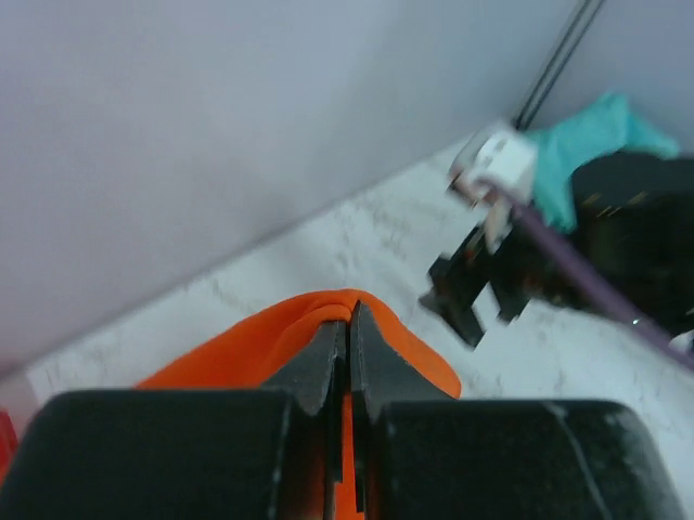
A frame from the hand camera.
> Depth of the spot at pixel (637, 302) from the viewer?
Roughly 25.9 cm.
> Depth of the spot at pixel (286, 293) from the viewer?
Roughly 59.5 cm.
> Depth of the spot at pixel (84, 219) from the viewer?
Roughly 40.1 cm.
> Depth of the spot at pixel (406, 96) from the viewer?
Roughly 57.6 cm.
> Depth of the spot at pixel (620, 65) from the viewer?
Roughly 67.4 cm.
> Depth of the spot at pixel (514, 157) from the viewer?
Roughly 29.9 cm.
